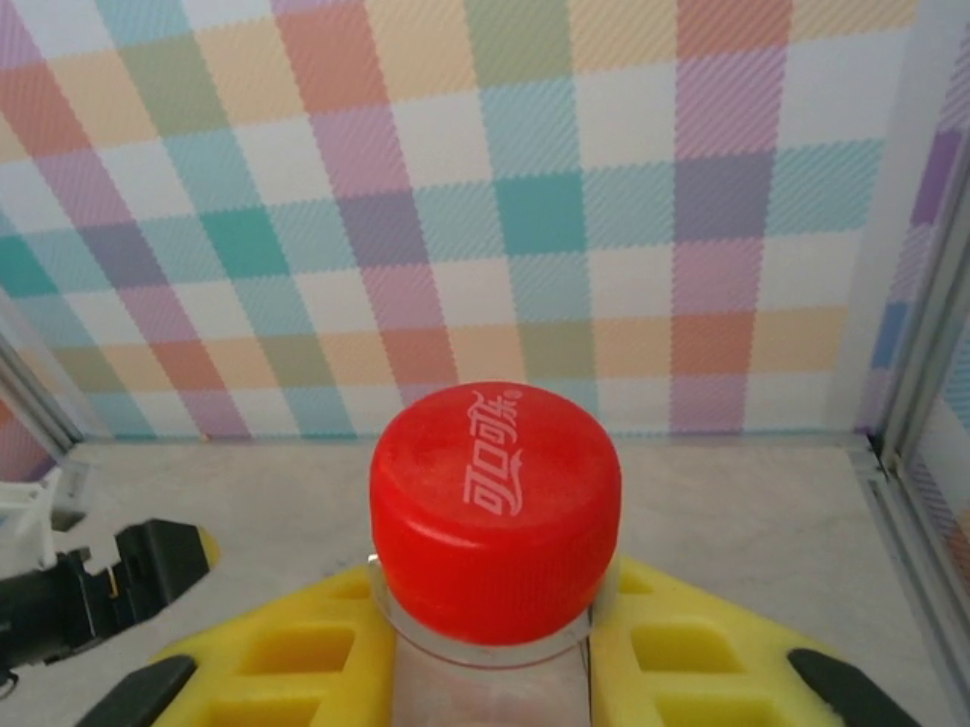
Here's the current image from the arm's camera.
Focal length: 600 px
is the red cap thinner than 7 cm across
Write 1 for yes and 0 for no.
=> 1
